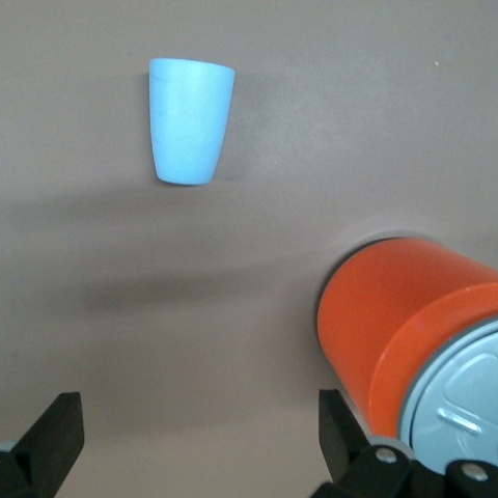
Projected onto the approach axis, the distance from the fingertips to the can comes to 10.8cm.
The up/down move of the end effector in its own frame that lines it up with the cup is 15.3cm up.
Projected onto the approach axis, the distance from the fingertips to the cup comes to 21.2cm.
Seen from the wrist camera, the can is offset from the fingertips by 14.6cm right.
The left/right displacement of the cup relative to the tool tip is 2.0cm left.
